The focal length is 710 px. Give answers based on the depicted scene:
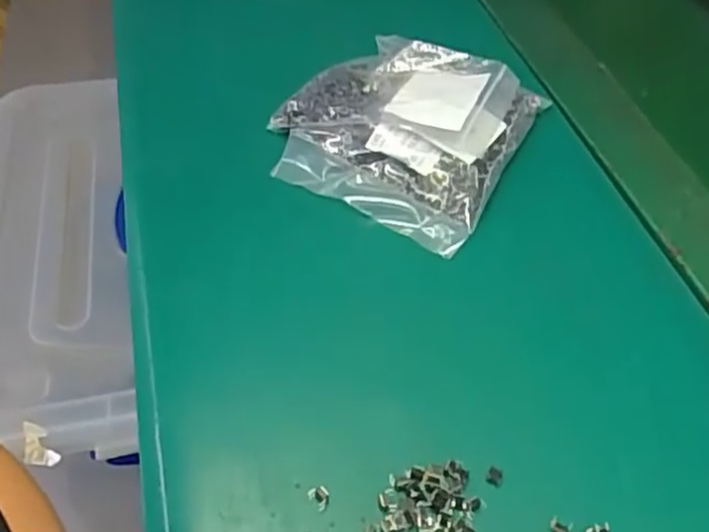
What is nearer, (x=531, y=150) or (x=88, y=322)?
(x=531, y=150)

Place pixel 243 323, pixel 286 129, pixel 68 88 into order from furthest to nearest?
pixel 68 88 > pixel 243 323 > pixel 286 129

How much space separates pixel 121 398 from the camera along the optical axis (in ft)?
2.385

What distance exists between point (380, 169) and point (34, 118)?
2.729ft

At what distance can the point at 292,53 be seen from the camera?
1.181 metres

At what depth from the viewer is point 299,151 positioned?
0.445 m

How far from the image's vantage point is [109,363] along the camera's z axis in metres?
0.757

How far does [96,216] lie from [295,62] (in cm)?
45.3

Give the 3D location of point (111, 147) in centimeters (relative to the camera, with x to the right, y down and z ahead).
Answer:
(-33.9, -16.6, 98.5)

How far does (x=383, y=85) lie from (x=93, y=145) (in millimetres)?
660

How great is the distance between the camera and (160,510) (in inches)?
11.97

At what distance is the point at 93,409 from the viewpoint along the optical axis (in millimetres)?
728

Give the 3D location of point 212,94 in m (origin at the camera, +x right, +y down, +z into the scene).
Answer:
(-0.242, -0.291, 1.201)

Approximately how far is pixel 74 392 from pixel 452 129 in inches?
20.45

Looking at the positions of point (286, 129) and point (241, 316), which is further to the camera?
point (241, 316)

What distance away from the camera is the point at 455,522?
0.978 feet

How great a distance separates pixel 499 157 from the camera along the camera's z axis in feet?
1.456

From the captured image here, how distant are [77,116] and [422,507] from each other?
2.980ft

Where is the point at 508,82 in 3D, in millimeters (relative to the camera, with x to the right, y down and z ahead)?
(101, -121, 465)

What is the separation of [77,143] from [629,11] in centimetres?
90.0

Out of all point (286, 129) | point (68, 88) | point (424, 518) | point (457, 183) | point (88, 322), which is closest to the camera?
point (424, 518)

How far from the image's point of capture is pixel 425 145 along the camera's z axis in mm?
435

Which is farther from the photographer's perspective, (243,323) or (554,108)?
(243,323)
